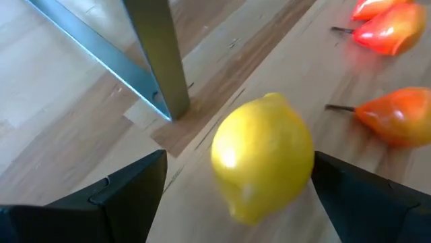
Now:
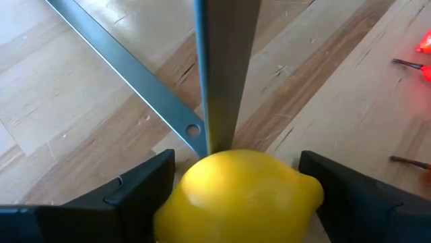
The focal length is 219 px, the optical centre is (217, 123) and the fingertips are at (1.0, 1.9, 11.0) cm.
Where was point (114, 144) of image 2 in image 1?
[91, 113]
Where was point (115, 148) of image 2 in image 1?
[92, 116]
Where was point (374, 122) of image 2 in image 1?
[313, 79]
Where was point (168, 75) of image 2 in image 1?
[137, 53]
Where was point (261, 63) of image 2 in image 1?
[217, 38]
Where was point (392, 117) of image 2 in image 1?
[329, 73]
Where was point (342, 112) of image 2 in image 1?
[287, 72]
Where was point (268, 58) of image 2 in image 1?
[223, 33]
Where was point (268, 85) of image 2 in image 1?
[223, 56]
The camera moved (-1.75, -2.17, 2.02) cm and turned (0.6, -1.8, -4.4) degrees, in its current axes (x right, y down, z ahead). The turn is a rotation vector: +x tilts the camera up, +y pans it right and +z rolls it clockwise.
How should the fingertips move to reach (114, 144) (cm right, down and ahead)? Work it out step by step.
In image 1: (91, 113)
Lens distortion: small
Corrected for the turn = (91, 113) rotated by (-0.6, 1.8, 4.4) degrees = (101, 106)
Disparity in y = 106 - 144 = -38 px
Pixels from centre = 106 - 123 = -17 px
Depth = (focal length · move down - pixels from centre · move ahead) / disparity = (219 · (-2.17) - (-17) · 2.02) / (-38) = (-475.23 - (-34.34)) / (-38) = -440.89 / (-38) = 11.6 cm
Right of the camera = (x - centre x) · depth / focal length = (114 - 217) · 11.6 / 219 = -5.5 cm
Down from the camera = (y - centre y) · depth / focal length = (144 - 123) · 11.6 / 219 = 1.1 cm
From the fingertips = (right, down, depth) - fingertips = (-5.5, 1.1, 11.6) - (1.0, 1.9, 11.0) = (-6.5, -0.8, 0.6) cm
Would the fingertips close on that exact spot? no
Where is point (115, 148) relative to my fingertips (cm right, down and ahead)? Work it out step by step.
In image 1: (92, 116)
Lens distortion: small
Corrected for the turn = (92, 116) rotated by (-0.6, 1.8, 4.4) degrees = (102, 109)
Disparity in y = 109 - 148 = -39 px
Pixels from centre = 109 - 123 = -14 px
Depth = (focal length · move down - pixels from centre · move ahead) / disparity = (219 · (-2.17) - (-14) · 2.02) / (-39) = (-475.23 - (-28.28)) / (-39) = -446.95 / (-39) = 11.5 cm
Right of the camera = (x - centre x) · depth / focal length = (115 - 217) · 11.5 / 219 = -5.4 cm
Down from the camera = (y - centre y) · depth / focal length = (148 - 123) · 11.5 / 219 = 1.3 cm
From the fingertips = (right, down, depth) - fingertips = (-5.4, 1.3, 11.5) - (1.0, 1.9, 11.0) = (-6.4, -0.6, 0.5) cm
Would the fingertips close on that exact spot? no
